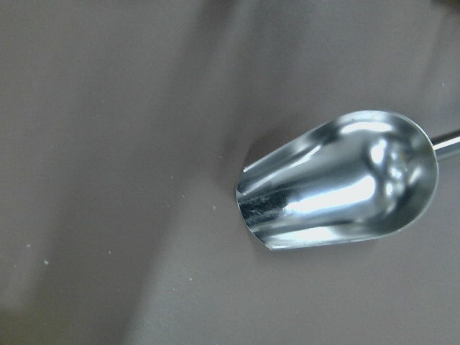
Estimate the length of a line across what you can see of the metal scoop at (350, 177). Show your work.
Actual size ≈ 15.1 cm
Opposite edges: (236, 196), (437, 163)
Apparent size = √((437 - 236)² + (196 - 163)²) = 204 px
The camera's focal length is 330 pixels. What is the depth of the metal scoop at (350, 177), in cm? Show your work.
Depth = focal length × actual size / apparent size = 330 × 15.1 / 204 = 24.4 cm
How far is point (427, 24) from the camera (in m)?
0.28
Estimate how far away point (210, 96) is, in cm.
27.3
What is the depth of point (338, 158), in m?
0.26
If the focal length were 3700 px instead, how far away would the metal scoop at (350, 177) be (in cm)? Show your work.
Depth = focal length × actual size / apparent size = 3700 × 15.1 / 204 = 273.9 cm
